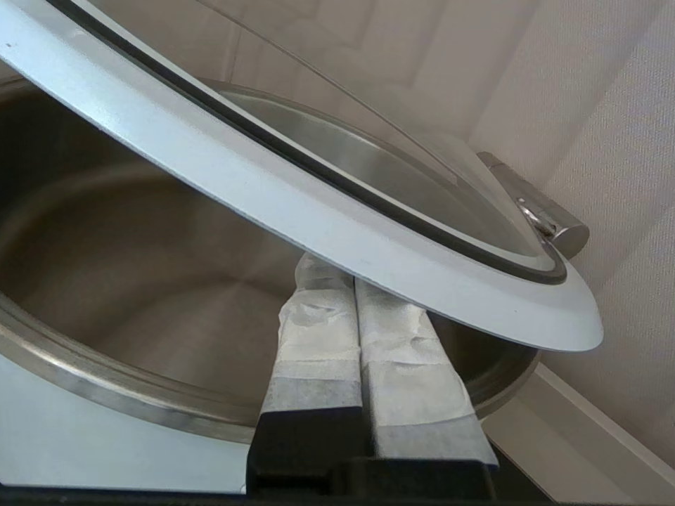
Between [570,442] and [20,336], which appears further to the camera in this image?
[570,442]

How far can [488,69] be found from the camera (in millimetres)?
363

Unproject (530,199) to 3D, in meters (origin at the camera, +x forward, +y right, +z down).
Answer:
(0.307, 0.127, -0.035)

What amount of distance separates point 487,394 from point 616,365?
0.228m

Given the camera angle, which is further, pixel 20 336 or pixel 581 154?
pixel 581 154

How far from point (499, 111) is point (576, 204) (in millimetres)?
93

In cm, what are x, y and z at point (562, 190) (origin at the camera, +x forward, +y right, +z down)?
(33.8, 16.3, -4.6)

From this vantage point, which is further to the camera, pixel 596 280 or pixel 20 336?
pixel 596 280

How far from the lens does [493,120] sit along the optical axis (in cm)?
36.6

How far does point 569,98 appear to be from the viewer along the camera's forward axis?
326 millimetres

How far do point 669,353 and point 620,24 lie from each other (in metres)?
0.217

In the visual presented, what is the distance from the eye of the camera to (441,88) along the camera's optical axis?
395 mm

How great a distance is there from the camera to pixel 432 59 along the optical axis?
0.397 metres

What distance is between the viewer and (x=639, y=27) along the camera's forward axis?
11.49 inches

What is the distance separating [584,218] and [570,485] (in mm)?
177

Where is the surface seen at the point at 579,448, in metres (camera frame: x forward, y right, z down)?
(0.305, 0.159, 0.129)

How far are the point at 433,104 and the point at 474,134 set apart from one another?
0.049 metres

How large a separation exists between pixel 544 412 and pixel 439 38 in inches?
12.09

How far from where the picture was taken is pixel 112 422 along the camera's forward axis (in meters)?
0.122

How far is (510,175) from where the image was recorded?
33.4 cm

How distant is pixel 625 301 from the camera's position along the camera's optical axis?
0.321 meters
